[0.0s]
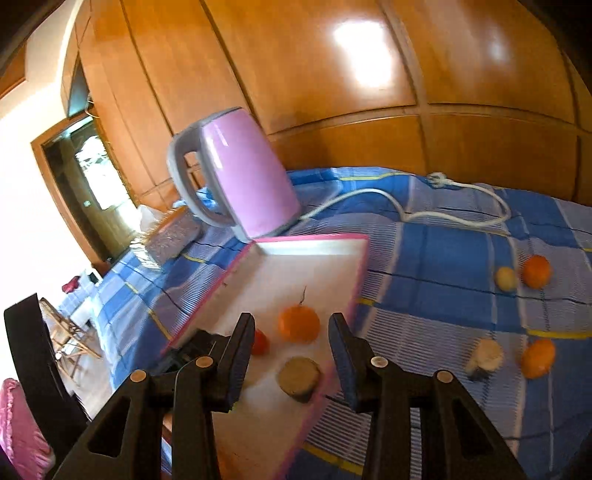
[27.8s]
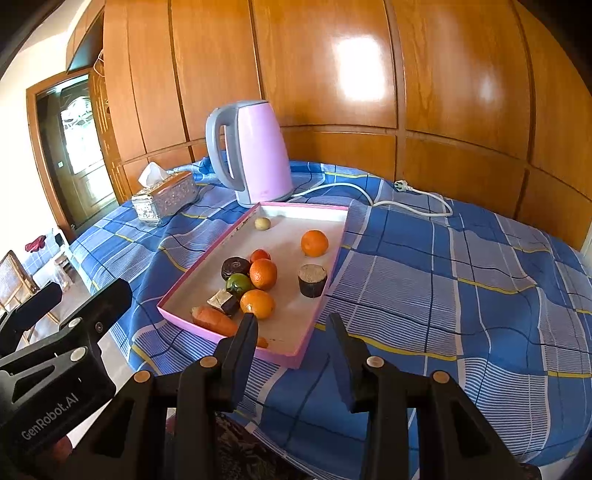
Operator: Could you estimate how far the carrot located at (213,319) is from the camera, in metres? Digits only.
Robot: 0.228
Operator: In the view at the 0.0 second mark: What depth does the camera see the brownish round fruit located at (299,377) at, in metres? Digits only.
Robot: 0.158
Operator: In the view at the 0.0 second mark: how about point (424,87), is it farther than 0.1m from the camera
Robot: yes
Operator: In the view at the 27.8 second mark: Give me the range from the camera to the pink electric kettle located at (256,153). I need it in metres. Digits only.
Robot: 0.435
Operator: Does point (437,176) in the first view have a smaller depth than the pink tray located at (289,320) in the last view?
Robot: no
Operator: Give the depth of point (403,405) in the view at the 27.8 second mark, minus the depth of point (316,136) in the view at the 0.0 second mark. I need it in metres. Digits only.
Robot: -0.405
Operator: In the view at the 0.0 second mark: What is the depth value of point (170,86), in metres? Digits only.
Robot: 0.508
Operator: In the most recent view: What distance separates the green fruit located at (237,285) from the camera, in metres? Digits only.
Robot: 0.267
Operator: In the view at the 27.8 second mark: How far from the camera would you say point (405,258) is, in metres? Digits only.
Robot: 0.325
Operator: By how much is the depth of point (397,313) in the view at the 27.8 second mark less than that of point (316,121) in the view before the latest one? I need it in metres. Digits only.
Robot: 0.189
